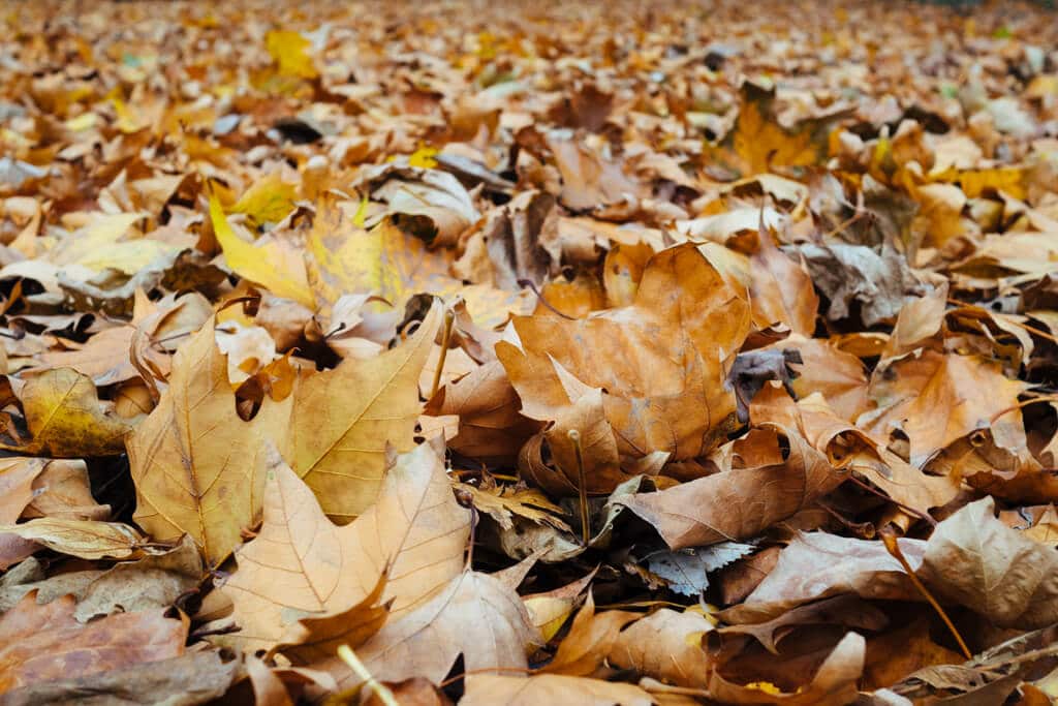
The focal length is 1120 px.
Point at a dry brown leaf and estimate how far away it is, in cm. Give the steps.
Pixel: (643, 357)
Endpoints: (516, 387), (746, 332)
Size in pixels = √((746 − 516)² + (387 − 332)²) = 236 px
Actual size ≈ 10.6 cm
Depth = focal length × actual size ÷ size in pixels = 1120 × 10.6 ÷ 236 = 50.3 cm
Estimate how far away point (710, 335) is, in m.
0.500
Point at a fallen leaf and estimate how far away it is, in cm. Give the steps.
Pixel: (358, 422)
Endpoints: (313, 491), (436, 305)
Size in pixels = √((436 − 313)² + (491 − 305)²) = 223 px
Actual size ≈ 8.9 cm
Depth = focal length × actual size ÷ size in pixels = 1120 × 8.9 ÷ 223 = 44.7 cm
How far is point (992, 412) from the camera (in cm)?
54.4
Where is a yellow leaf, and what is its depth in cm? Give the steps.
Pixel: (203, 454)
Endpoints: (207, 558), (211, 318)
Size in pixels = √((211 − 207)² + (558 − 318)²) = 240 px
Actual size ≈ 9.6 cm
Depth = focal length × actual size ÷ size in pixels = 1120 × 9.6 ÷ 240 = 44.8 cm
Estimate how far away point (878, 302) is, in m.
0.650
